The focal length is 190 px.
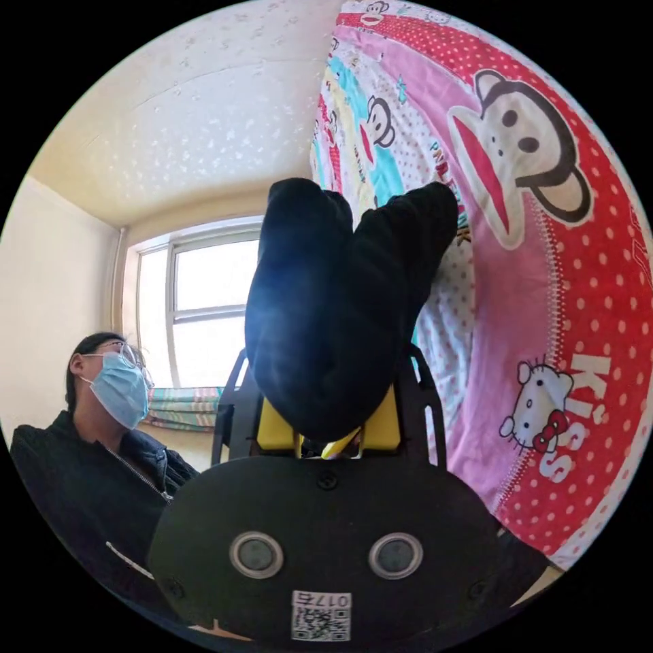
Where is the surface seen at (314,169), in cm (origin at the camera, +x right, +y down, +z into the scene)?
(-6.4, -116.2, 104.4)

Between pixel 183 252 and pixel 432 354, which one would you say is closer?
pixel 432 354

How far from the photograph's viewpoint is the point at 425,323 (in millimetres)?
257

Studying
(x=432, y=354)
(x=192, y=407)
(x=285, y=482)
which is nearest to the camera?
(x=285, y=482)

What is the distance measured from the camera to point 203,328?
66.81 inches

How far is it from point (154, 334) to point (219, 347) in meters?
0.877

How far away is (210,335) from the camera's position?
1708mm

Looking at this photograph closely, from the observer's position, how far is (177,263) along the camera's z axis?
1645 mm

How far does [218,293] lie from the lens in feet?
5.642

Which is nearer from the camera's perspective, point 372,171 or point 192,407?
point 372,171

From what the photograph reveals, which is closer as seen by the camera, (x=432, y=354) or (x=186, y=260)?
(x=432, y=354)

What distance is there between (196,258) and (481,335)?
2.296 metres

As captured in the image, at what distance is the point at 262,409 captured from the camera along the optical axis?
0.072 metres

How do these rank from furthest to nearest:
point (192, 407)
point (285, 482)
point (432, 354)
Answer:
point (192, 407)
point (432, 354)
point (285, 482)

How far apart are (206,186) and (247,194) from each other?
0.417 m

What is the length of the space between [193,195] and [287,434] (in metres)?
2.216

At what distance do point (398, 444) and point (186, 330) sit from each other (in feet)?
7.093

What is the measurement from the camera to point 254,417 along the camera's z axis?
0.224ft

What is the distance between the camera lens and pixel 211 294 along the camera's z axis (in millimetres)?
1711

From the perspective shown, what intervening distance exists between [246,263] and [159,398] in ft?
5.134

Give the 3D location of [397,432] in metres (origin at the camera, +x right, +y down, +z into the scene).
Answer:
(0.028, 0.037, 0.063)

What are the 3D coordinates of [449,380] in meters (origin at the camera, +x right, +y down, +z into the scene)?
(0.168, 0.062, 0.218)

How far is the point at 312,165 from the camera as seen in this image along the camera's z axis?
1089mm
